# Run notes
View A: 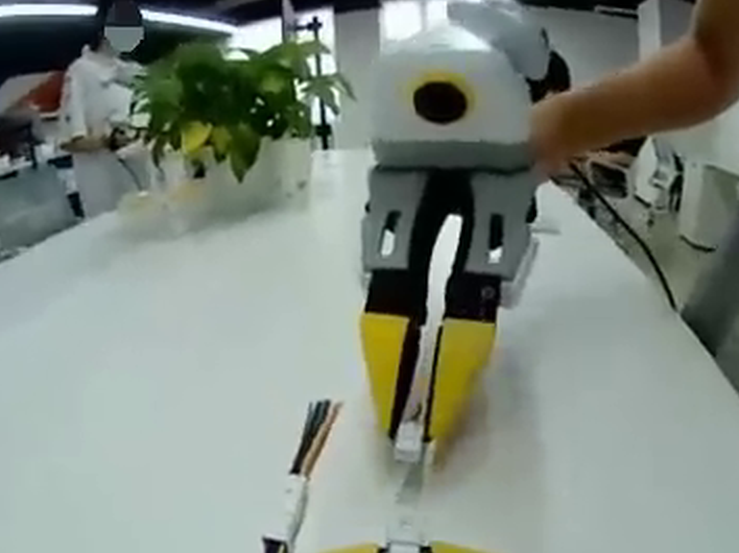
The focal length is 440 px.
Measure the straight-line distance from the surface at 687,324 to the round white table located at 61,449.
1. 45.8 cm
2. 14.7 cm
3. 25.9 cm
1. 45.8 cm
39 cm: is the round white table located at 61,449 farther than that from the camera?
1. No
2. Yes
1. No
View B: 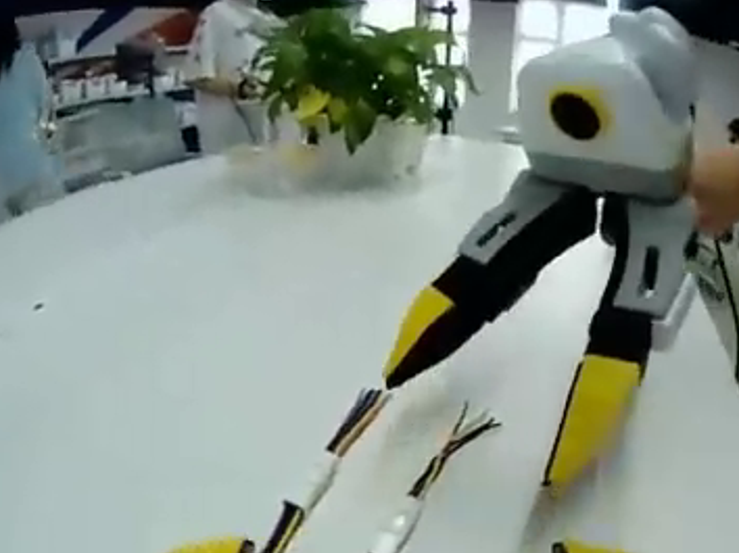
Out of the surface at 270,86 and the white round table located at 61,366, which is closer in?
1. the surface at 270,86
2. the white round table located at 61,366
2. the white round table located at 61,366
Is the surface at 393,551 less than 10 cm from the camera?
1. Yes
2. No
2. No
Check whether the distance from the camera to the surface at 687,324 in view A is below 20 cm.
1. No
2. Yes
1. No
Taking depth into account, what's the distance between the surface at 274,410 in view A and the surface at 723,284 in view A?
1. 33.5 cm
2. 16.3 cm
1. 33.5 cm
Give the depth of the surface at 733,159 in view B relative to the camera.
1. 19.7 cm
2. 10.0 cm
1. 19.7 cm
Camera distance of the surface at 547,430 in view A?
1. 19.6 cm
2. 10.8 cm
1. 19.6 cm
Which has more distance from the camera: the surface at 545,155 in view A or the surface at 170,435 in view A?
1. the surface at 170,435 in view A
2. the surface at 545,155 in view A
2. the surface at 545,155 in view A
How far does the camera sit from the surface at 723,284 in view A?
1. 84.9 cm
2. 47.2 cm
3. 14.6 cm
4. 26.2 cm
4. 26.2 cm
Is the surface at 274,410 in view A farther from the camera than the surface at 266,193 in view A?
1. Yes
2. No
2. No
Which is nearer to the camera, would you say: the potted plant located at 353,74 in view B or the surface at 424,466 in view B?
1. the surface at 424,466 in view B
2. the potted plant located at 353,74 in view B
1. the surface at 424,466 in view B
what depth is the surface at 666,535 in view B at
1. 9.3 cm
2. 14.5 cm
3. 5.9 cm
2. 14.5 cm
